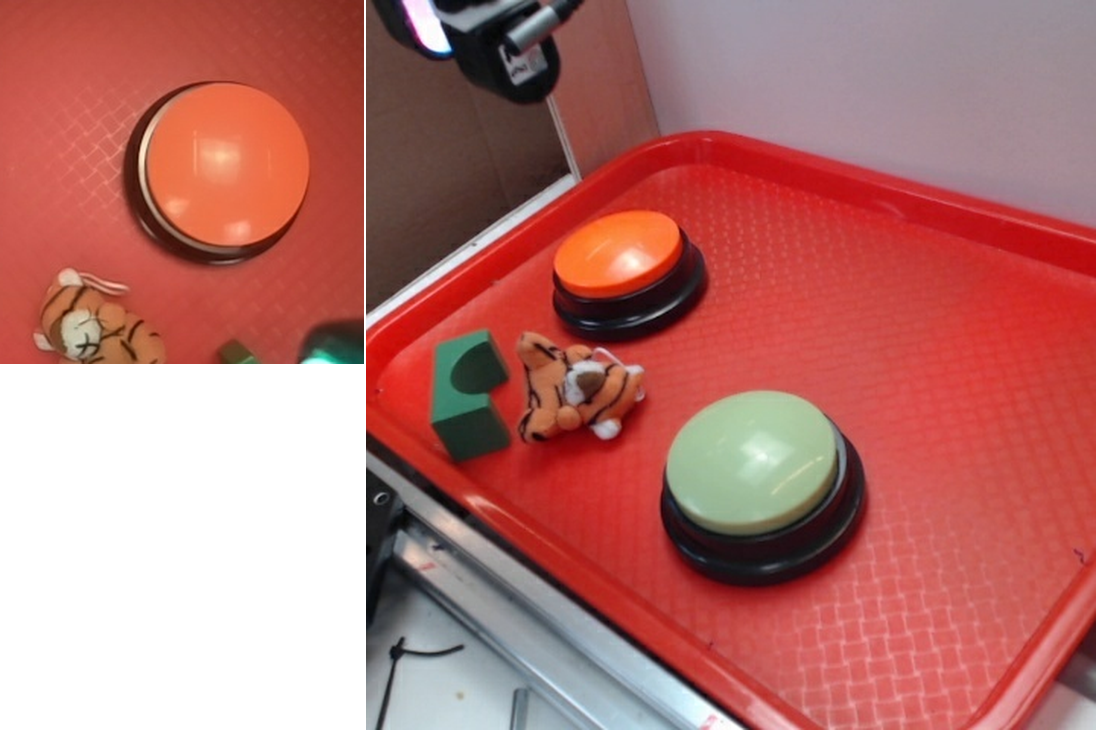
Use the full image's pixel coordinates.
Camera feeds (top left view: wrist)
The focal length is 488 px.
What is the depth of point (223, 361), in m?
0.233
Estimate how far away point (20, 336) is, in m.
0.236
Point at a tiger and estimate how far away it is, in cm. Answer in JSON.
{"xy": [98, 339], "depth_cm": 21.0}
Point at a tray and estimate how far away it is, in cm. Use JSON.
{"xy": [43, 26], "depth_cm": 24.8}
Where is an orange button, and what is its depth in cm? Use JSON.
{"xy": [229, 167], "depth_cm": 20.2}
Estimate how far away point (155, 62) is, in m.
0.248
